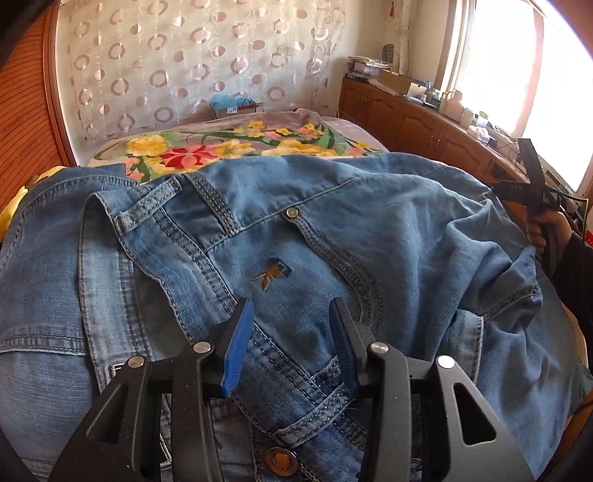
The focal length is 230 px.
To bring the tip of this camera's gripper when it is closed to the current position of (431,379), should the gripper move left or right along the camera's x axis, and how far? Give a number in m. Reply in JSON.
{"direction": "right", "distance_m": 0.048}

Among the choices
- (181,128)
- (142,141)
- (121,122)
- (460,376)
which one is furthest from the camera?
(121,122)

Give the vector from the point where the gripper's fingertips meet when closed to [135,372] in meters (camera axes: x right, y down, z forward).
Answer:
(-0.054, 0.008, -0.073)

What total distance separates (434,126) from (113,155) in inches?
65.07

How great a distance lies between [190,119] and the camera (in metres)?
1.404

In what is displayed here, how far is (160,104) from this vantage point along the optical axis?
1216 mm

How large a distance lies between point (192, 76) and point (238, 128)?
0.850 meters

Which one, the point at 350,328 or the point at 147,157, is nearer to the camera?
the point at 350,328

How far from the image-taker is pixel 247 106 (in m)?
1.369

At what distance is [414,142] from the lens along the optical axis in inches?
47.64

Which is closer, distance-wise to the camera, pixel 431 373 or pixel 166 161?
pixel 431 373

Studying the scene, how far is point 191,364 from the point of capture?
6.4 cm

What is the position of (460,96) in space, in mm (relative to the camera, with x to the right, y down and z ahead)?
(1103, -995, 927)

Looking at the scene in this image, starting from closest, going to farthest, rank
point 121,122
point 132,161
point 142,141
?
point 132,161, point 142,141, point 121,122

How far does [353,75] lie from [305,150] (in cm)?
131.5

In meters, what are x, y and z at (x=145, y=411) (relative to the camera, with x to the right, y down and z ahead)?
(-0.043, 0.048, 0.045)

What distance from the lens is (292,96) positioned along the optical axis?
5.047 ft

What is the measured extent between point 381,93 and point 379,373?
70.47 inches

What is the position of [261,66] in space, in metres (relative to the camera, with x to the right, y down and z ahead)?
(-0.220, -1.362, 1.300)

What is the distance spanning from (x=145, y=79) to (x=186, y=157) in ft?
3.627

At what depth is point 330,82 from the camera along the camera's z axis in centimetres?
153.0

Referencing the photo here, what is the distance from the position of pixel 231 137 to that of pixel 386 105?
1.168 meters

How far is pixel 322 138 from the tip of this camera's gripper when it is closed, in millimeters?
989

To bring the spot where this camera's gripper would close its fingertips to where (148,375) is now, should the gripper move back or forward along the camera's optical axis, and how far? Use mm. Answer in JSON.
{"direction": "back", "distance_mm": 71}

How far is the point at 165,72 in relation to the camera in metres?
1.049

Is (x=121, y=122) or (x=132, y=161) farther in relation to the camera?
(x=121, y=122)

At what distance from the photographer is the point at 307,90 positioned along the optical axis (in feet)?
5.023
